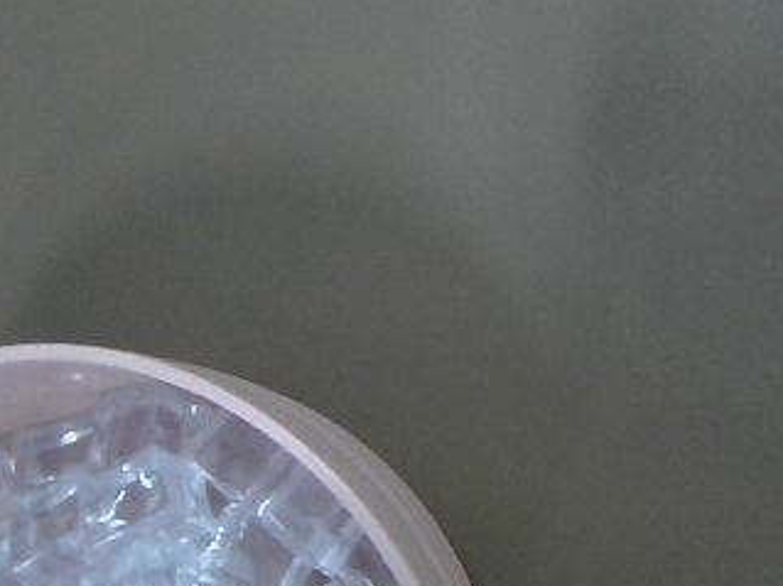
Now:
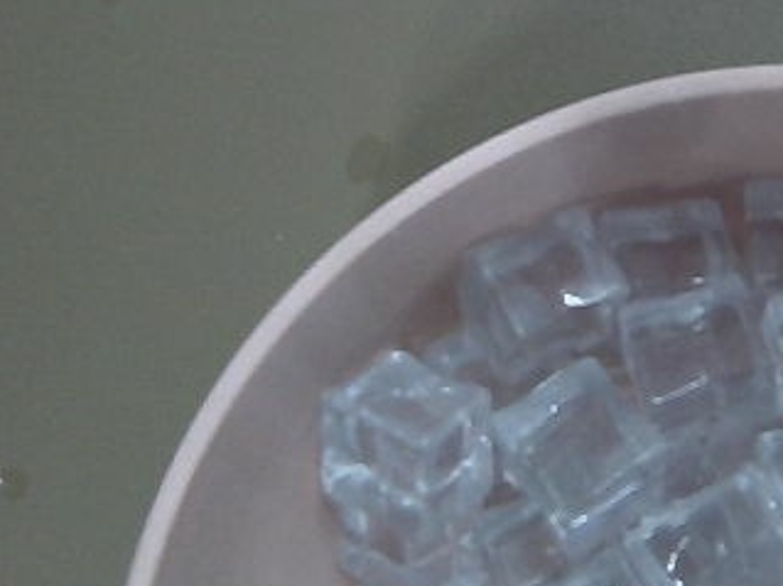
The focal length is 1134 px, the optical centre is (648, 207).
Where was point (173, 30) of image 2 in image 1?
out of view
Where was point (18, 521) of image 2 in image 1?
out of view
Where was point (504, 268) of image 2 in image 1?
out of view
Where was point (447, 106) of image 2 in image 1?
hidden
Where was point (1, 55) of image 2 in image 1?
out of view
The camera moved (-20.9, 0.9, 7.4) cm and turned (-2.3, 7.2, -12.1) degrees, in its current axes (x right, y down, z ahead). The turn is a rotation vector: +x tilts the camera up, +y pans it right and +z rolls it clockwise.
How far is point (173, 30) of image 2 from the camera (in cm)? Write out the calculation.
Same point in image 1: out of view, so can't triangulate
Depth ≈ 26.4 cm
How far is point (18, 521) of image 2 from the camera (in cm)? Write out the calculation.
Same point in image 1: out of view, so can't triangulate
Depth ≈ 26.1 cm
